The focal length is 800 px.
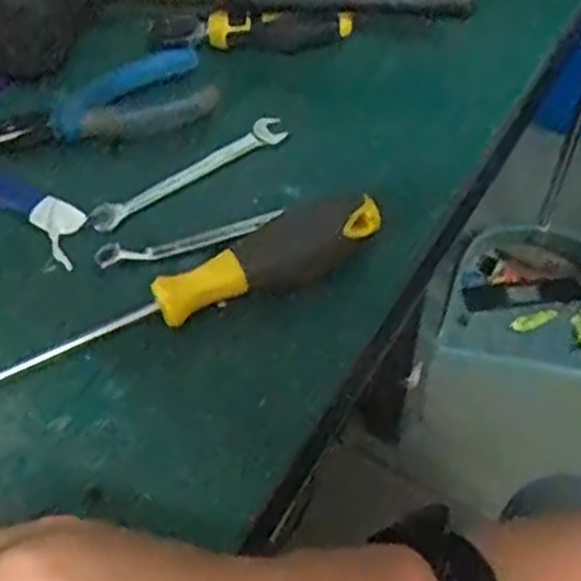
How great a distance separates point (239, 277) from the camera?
36.4cm

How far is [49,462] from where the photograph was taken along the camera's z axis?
334mm

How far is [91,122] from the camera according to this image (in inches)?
17.52

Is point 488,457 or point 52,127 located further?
point 488,457

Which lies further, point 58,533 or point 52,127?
point 52,127

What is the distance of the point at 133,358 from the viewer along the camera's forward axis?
0.358 metres

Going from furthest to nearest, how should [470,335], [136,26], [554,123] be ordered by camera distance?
[554,123] → [470,335] → [136,26]

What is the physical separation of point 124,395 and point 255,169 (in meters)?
0.149

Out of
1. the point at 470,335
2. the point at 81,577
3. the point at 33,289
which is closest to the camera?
the point at 81,577

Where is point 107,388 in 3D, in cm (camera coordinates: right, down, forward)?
(-8.0, 4.3, 35.2)

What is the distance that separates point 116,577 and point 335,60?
0.362 m

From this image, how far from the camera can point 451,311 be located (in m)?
1.353

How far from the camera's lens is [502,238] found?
1.522 meters

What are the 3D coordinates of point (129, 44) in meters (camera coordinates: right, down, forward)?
(-0.100, -0.153, 0.492)

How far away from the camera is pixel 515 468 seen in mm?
1389

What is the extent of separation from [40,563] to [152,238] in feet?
0.704

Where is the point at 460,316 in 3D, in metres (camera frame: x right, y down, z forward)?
(0.284, 0.044, 1.360)

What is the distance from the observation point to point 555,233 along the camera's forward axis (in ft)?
4.832

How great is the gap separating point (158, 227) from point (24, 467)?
138 millimetres

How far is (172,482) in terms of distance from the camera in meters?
0.328

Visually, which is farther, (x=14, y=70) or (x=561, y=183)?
(x=561, y=183)

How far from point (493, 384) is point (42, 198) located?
106.2cm

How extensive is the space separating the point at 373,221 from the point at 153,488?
158 millimetres
